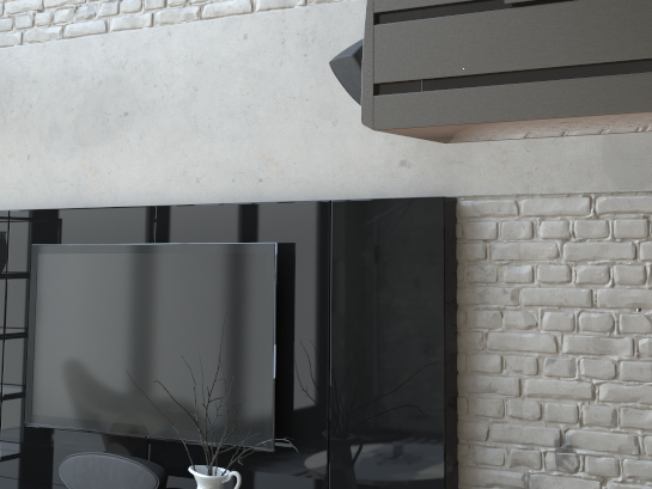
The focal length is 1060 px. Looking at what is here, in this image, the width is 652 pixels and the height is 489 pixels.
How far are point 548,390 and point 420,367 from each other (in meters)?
0.46

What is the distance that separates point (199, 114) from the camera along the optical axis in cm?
448

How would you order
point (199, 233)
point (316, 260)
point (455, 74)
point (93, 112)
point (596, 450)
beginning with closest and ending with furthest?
point (455, 74), point (596, 450), point (316, 260), point (199, 233), point (93, 112)

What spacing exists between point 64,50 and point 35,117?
345 millimetres

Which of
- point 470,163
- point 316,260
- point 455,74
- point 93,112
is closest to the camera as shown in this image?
point 455,74

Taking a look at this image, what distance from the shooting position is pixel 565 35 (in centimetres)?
72

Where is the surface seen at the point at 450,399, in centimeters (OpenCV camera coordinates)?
(44, 54, 375)

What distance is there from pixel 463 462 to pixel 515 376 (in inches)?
14.4

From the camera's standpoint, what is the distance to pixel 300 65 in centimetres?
419

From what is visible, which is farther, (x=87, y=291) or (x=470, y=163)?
(x=87, y=291)

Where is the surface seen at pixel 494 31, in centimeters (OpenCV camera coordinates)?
(12, -15, 75)

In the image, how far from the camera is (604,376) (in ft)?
11.4

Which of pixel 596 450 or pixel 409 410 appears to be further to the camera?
pixel 409 410

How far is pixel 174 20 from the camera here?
15.0 ft

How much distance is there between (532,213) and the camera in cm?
363

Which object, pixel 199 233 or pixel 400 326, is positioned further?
pixel 199 233

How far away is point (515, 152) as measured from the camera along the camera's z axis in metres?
3.66

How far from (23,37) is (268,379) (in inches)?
86.2

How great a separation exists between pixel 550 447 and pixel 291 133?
1562 millimetres

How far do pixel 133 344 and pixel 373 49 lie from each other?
3.77 metres

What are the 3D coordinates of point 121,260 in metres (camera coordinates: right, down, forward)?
(-0.83, 0.06, 4.50)

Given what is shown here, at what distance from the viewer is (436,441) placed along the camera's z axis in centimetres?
374

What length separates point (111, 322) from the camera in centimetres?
452
